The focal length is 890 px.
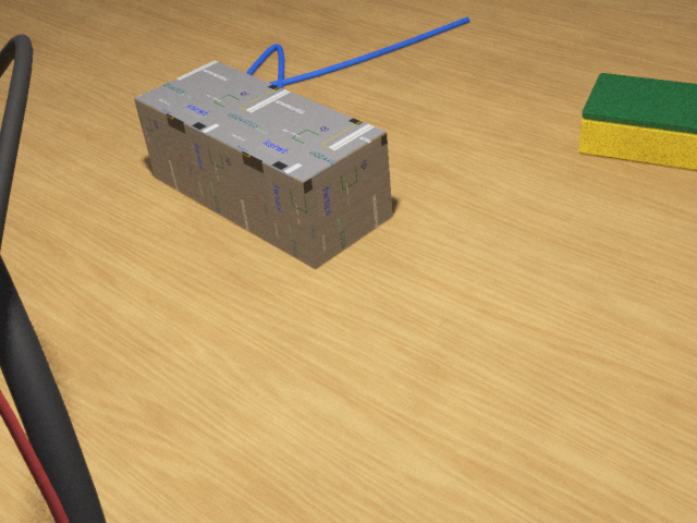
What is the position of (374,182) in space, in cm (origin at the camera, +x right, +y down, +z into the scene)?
(1.7, -5.2, 59.0)

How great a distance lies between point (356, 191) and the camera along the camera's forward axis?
580 mm

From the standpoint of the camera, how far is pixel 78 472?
28.4 centimetres

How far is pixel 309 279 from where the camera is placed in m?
0.574

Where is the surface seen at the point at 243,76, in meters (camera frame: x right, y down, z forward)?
(-0.077, -0.136, 0.657)

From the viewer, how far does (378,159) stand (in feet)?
1.914

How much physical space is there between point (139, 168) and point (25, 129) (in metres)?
0.136

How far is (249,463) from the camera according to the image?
461 millimetres

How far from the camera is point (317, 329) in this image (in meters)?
0.536

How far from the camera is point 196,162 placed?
2.051ft

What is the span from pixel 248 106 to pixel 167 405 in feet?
0.742

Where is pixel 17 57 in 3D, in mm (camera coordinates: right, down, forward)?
(-123, -76, 337)

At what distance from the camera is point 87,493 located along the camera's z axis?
28.4 cm

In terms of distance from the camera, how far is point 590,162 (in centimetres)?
65.2

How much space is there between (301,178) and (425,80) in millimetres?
275
